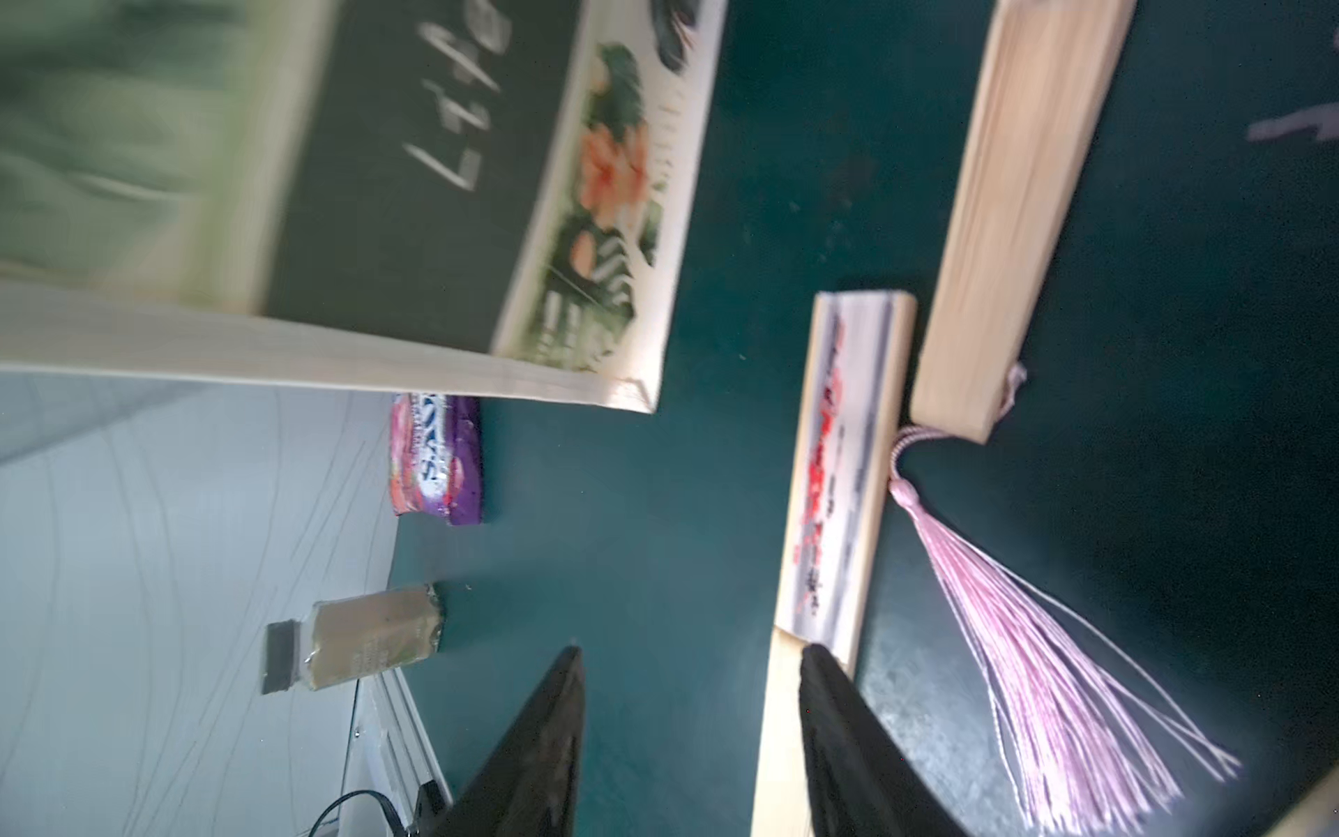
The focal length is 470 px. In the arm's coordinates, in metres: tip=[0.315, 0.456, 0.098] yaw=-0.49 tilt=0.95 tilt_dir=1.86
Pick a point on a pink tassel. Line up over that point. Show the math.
Pink tassel: pixel (1095, 777)
Where the gripper would land: (841, 615)
Offset right in the image ≈ 0.057 m
Offset up in the image ≈ -0.025 m
Image right, in the arm's axes = (cos(yaw), sin(yaw)) = (cos(-0.49), sin(-0.49)) = (0.882, -0.471)
Image up, in the arm's axes = (-sin(yaw), cos(yaw)) = (0.471, 0.882)
Move = offset right · image right + offset up · image up = 0.057 · (0.882, -0.471) + (-0.025) · (0.471, 0.882) = (0.038, -0.049) m
Goal = tip + move = (0.315, 0.456) + (0.038, -0.049) = (0.353, 0.407) m
Length of the move = √(0.038² + (-0.049)²) = 0.062 m
Already lined up (within 0.02 m)? 0.062 ≥ 0.02, so no
